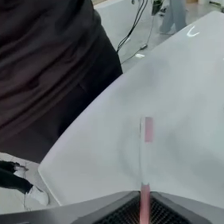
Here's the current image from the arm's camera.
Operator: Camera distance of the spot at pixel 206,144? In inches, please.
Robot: roughly 7.5in
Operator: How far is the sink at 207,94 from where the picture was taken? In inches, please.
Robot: roughly 8.8in
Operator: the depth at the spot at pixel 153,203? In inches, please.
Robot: roughly 3.0in
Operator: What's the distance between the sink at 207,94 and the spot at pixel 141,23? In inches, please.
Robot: roughly 90.4in
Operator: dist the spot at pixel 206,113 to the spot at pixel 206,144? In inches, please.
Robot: roughly 2.8in
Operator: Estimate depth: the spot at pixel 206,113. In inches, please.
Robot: roughly 8.3in
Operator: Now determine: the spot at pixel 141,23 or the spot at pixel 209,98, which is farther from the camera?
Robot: the spot at pixel 141,23
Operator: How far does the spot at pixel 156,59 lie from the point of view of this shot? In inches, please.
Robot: roughly 8.3in
